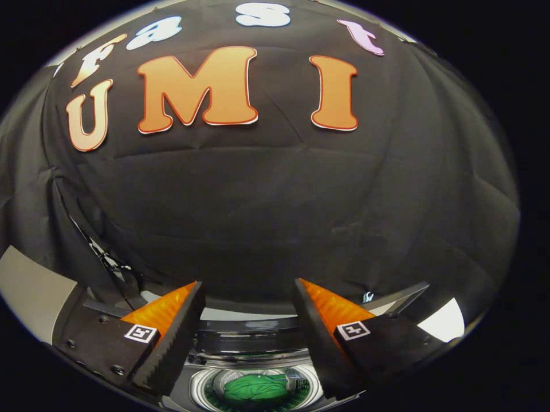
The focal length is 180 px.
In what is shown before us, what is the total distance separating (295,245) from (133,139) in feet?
2.496

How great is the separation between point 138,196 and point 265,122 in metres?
0.536

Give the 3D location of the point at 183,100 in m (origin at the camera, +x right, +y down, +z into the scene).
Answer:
(-0.258, -0.368, 0.410)

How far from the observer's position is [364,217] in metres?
0.714

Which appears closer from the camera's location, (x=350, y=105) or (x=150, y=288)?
(x=350, y=105)

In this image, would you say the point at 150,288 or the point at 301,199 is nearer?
the point at 301,199

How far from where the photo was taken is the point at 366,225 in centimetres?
73.3

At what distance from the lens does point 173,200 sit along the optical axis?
572mm

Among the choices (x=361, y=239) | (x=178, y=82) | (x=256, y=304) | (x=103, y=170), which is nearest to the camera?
(x=178, y=82)

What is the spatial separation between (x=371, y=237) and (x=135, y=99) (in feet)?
3.712

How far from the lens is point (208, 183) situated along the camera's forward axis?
1.838 ft

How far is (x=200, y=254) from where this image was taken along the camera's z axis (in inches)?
27.77

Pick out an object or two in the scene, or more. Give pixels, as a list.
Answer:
- green clothes (255, 388)
- washing machine (250, 343)

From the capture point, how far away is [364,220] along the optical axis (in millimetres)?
719

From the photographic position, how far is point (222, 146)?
1.667 feet

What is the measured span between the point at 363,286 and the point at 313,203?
796 mm

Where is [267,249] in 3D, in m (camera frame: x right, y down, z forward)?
(-0.028, 0.201, 0.722)

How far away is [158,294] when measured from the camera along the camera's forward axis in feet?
2.920
